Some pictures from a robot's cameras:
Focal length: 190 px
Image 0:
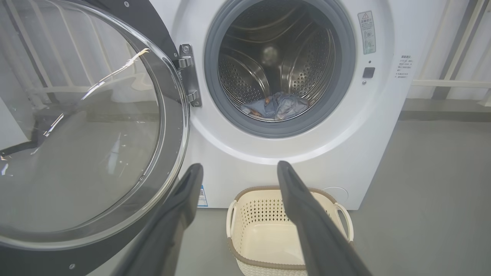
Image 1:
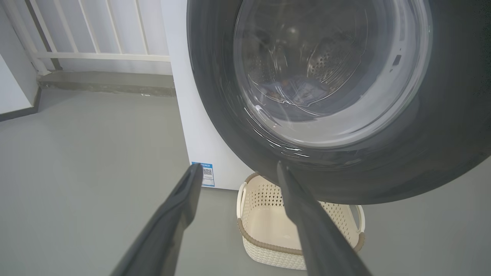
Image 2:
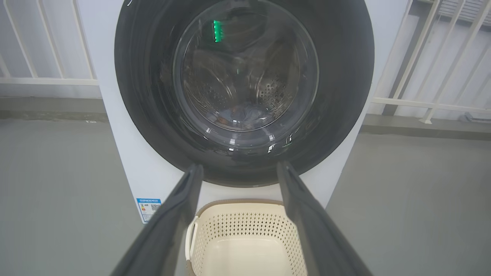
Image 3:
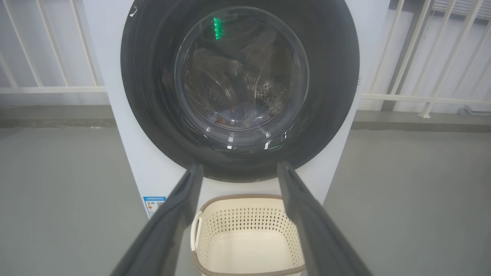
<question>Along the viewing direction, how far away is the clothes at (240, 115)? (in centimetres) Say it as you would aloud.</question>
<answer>Forty-seven centimetres.</answer>
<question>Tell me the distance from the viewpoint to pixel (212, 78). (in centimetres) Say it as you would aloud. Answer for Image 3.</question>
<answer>Forty-three centimetres.</answer>
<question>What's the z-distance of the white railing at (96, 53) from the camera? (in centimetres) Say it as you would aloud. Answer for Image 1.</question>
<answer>One hundred three centimetres.</answer>
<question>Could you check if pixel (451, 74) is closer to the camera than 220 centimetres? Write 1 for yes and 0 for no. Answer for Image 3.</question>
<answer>1</answer>
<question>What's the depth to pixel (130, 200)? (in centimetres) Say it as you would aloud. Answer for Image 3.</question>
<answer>Sixty-eight centimetres.</answer>
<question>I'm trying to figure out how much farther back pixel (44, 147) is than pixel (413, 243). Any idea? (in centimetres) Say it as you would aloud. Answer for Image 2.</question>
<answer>Twenty-three centimetres.</answer>
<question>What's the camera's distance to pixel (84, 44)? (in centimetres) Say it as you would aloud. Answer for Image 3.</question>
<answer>Eighty-four centimetres.</answer>
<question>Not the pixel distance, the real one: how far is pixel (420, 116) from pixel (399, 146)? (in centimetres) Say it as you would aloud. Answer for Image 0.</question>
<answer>Forty-six centimetres.</answer>
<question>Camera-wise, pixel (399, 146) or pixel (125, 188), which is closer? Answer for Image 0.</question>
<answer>Pixel (125, 188).</answer>
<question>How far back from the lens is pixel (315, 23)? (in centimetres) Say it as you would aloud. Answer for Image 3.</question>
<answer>Thirty-three centimetres.</answer>
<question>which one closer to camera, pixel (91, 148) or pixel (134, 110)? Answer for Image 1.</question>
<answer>Pixel (91, 148).</answer>
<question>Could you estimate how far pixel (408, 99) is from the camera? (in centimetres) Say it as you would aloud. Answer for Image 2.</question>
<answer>One hundred thirty-two centimetres.</answer>
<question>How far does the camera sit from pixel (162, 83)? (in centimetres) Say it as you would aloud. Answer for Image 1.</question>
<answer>One hundred seven centimetres.</answer>
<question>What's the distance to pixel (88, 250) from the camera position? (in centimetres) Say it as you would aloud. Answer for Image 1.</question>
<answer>Forty-six centimetres.</answer>
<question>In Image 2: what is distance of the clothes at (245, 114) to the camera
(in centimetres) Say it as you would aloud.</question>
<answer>Forty-five centimetres.</answer>
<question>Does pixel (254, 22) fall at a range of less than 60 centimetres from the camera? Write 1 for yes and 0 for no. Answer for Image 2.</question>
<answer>1</answer>
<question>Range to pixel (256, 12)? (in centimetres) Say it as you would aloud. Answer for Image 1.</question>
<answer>Thirty-five centimetres.</answer>
